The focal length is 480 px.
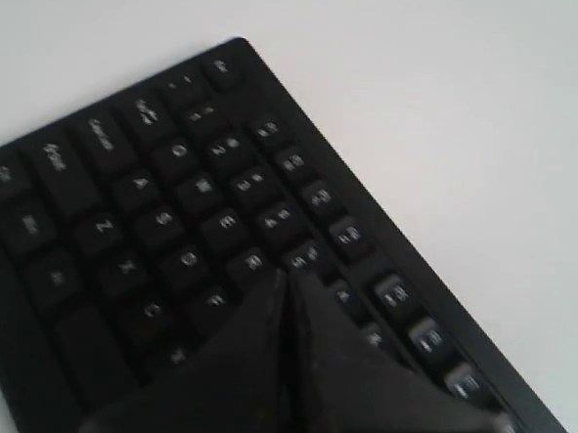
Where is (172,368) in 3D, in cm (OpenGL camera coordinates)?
(-3.8, -4.9, -16.0)

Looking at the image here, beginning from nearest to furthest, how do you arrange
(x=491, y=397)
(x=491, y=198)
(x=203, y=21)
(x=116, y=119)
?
1. (x=491, y=397)
2. (x=116, y=119)
3. (x=491, y=198)
4. (x=203, y=21)

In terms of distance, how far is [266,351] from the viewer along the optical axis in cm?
7.7

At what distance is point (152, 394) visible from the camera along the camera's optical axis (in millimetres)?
62

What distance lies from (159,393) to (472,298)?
164 mm

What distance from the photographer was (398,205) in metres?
0.212

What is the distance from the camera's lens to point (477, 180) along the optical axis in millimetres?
221

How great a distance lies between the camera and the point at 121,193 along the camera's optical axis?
0.181 metres

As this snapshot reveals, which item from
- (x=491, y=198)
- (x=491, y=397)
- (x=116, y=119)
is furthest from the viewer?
(x=491, y=198)

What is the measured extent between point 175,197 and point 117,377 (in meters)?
0.065

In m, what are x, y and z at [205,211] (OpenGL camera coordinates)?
(-0.031, 0.002, -0.182)

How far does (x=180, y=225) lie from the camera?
179 mm

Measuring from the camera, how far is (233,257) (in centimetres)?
17.6

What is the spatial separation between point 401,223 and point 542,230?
6.3 centimetres

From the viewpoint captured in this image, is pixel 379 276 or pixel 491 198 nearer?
pixel 379 276

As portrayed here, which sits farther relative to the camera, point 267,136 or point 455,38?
point 455,38

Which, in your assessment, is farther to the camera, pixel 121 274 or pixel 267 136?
pixel 267 136

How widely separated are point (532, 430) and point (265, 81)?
164mm

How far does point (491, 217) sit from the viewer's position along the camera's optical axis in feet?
0.705

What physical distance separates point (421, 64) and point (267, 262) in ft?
0.457

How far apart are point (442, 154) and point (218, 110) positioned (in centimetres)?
10.5

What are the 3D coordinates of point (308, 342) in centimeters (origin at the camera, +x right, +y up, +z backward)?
(0.3, -2.1, -8.1)

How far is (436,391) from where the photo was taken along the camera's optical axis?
0.216ft
